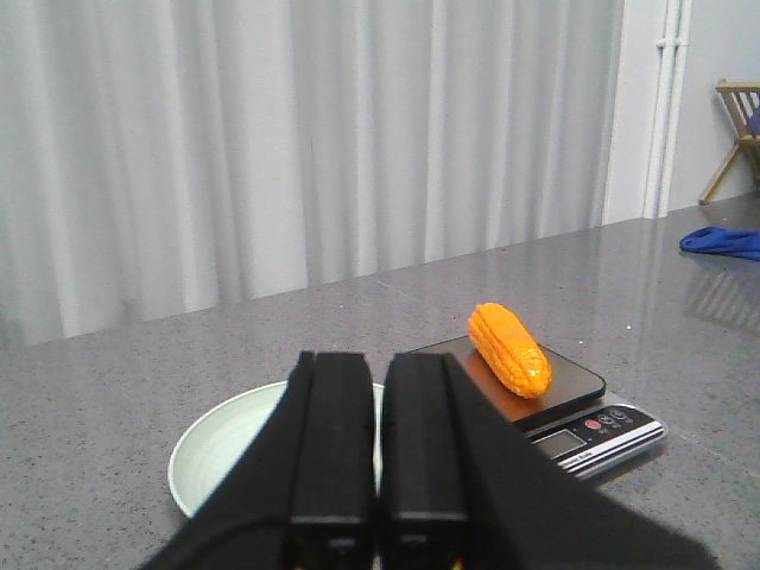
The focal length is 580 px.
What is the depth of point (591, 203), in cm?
118.9
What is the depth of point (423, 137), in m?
0.93
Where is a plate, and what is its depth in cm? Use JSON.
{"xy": [217, 438], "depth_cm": 47.3}
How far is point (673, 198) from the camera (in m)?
1.29
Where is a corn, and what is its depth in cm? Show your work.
Position in the image: (500, 335)
Endpoints: (488, 365), (530, 335)
Size in the image = √((530 − 488)² + (365 − 335)²) = 52 px
Actual size ≈ 4.4 cm
Depth = focal length × actual size ÷ size in the image = 580 × 4.4 ÷ 52 = 49.1 cm
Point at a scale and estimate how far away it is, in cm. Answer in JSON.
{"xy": [584, 426], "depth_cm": 46.0}
